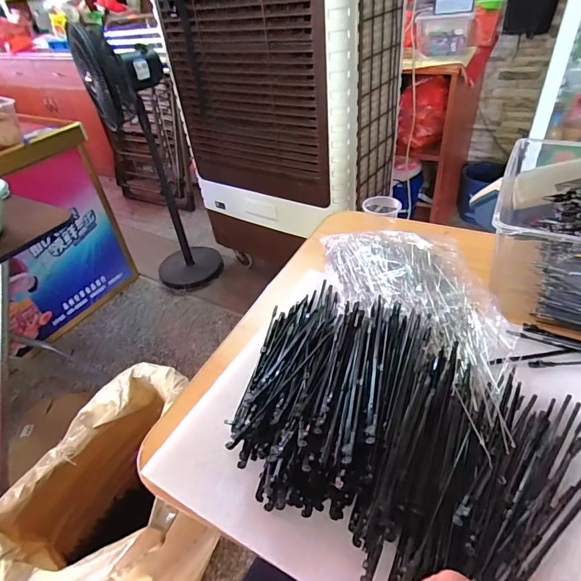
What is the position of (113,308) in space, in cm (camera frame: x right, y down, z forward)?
(-77.1, 8.0, 170.4)

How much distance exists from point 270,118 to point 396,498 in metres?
1.12

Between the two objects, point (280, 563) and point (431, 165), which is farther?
point (431, 165)

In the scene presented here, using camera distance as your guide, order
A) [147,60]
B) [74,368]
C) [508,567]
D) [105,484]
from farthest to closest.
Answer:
[74,368] → [147,60] → [105,484] → [508,567]

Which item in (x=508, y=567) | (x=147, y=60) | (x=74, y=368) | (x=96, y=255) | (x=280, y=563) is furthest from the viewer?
(x=96, y=255)

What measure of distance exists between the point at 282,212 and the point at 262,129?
0.30m

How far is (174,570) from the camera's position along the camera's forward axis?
78.0 centimetres

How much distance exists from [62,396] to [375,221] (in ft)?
4.41

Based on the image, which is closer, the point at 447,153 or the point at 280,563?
the point at 280,563

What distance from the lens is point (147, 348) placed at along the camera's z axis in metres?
1.55

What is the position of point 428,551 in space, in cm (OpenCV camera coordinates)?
(10.9, 20.7, 31.0)

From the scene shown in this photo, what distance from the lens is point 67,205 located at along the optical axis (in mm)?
1485

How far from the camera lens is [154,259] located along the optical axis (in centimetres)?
180.7

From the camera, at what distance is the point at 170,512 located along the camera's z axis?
574mm

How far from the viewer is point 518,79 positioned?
1690 millimetres

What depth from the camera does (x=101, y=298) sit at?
5.688 feet

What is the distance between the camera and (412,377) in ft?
1.34

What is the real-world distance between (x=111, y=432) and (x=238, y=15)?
1122 mm

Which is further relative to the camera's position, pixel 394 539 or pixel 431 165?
pixel 431 165

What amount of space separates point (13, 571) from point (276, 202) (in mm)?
1172

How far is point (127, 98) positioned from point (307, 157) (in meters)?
0.64

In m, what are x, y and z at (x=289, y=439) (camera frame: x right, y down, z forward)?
(-0.001, 0.135, 0.355)

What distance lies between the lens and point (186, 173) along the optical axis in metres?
2.19
